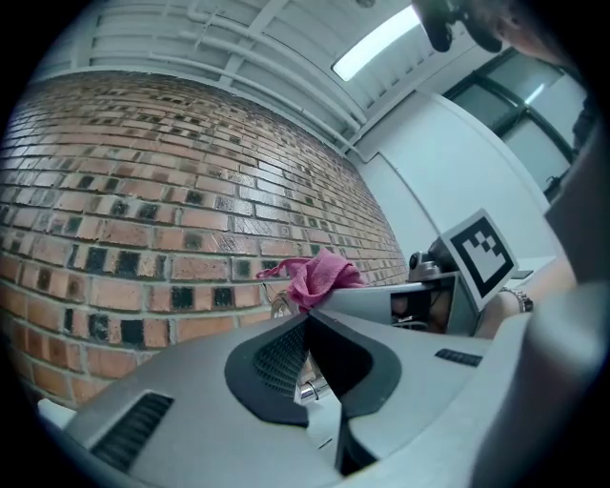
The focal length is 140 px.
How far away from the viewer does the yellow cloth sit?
not in frame
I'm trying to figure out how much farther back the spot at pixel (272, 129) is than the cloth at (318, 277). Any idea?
65.0 centimetres
